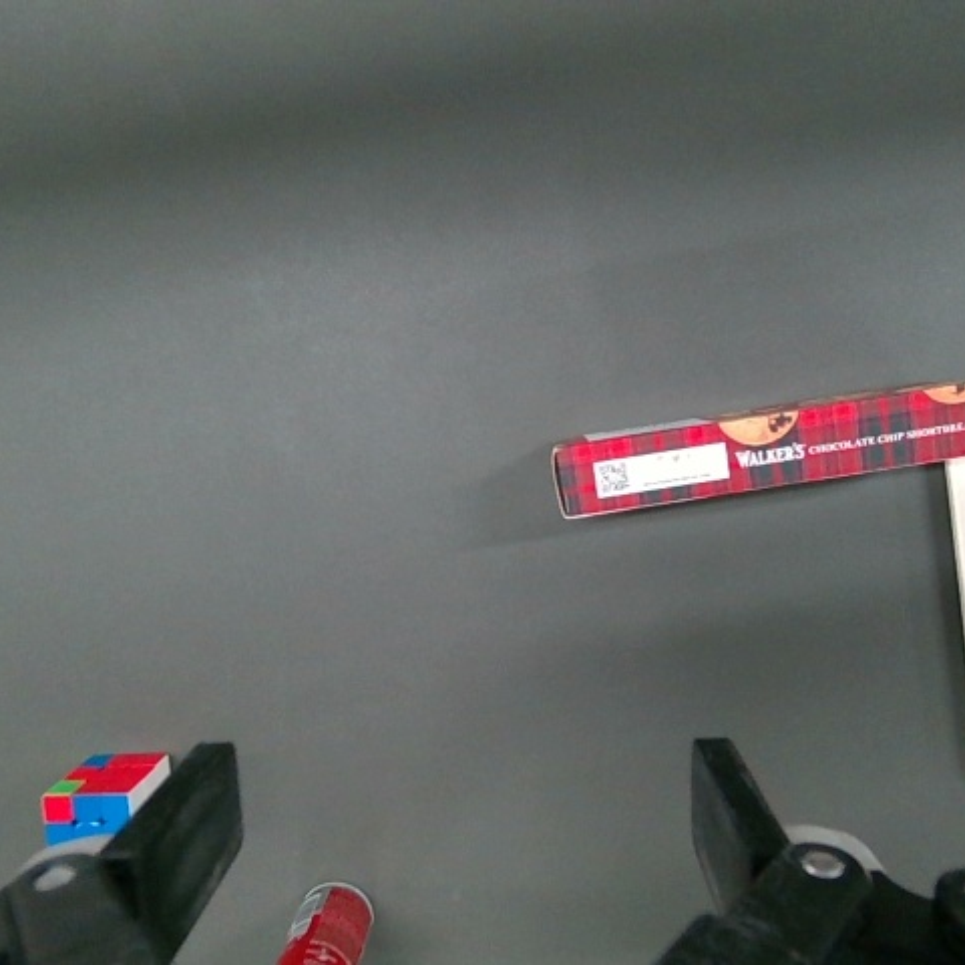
Operator: Gripper vs the tartan box near (839, 437) in the camera picture: move up or move down to point straight at it?
Robot: Up
Operator: In this picture, the tartan box near (839, 437) is left of the gripper or right?
Robot: Right
Operator: Along the line the hand is pointing, how far ahead of the fingertips does the tartan box near (839, 437) lie?
Robot: 267 mm
